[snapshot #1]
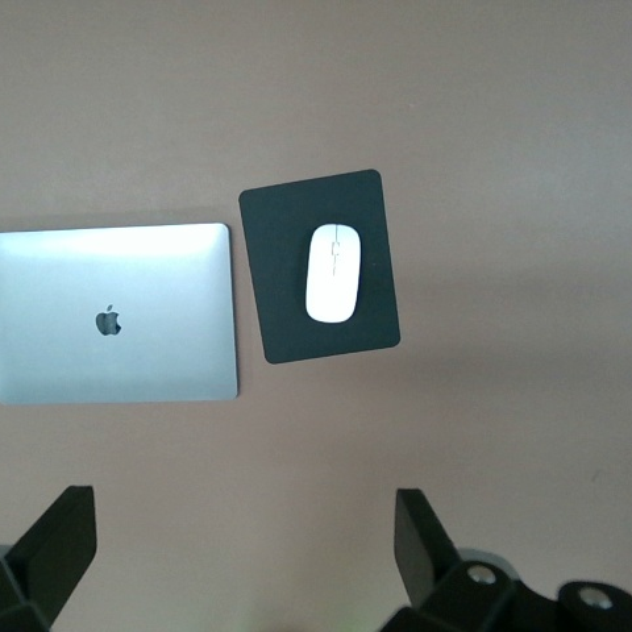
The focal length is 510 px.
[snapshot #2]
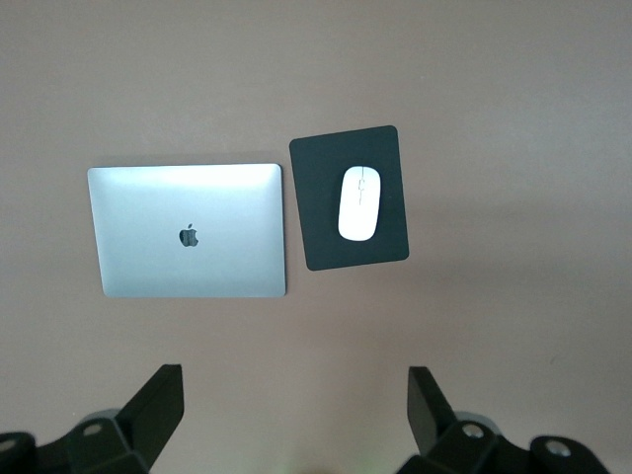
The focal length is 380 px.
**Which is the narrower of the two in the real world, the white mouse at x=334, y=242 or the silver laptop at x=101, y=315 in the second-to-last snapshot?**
the white mouse

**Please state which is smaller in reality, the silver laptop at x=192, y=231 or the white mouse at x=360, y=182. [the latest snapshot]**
the white mouse

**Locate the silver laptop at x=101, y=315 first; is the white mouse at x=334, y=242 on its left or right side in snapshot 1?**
right

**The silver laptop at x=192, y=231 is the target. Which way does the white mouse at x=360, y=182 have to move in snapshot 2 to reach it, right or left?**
left

